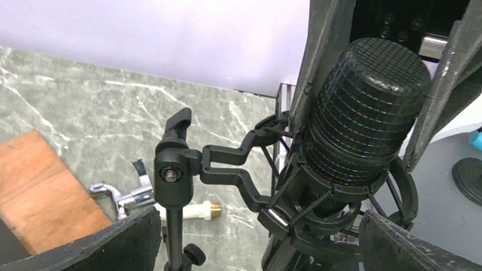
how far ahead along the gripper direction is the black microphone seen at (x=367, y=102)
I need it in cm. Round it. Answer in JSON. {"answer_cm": 2}
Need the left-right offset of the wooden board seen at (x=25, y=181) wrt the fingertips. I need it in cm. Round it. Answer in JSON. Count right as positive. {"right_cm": -32}
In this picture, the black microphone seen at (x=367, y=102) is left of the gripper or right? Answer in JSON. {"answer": "right"}
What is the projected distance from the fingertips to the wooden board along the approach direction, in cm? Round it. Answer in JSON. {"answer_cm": 19}
